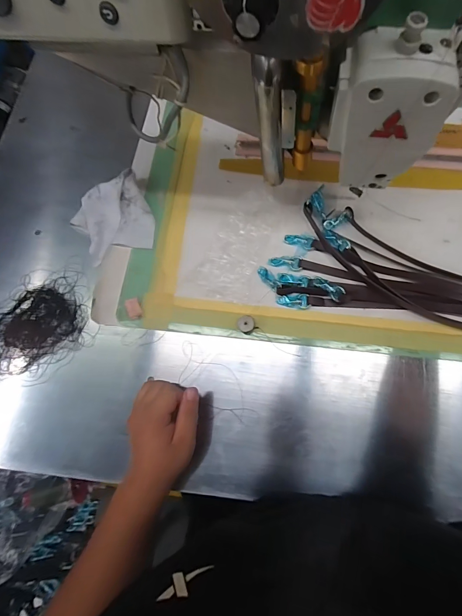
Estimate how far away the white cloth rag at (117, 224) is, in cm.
50.6
